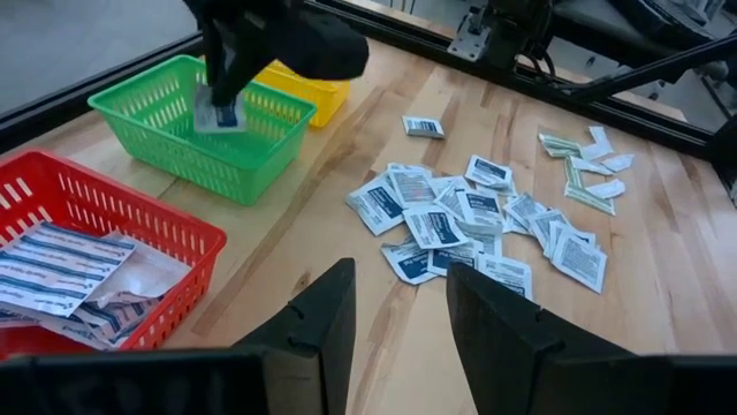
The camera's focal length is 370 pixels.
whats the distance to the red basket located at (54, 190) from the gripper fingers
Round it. 0.28 metres.
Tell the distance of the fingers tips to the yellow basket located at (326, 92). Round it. 0.31 metres.
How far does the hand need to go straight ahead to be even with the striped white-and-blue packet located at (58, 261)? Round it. 0.10 metres.
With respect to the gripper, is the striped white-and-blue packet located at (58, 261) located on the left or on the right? Left.
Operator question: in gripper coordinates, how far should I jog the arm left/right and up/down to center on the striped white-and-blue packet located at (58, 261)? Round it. 0.20 metres left, 0.05 metres down.
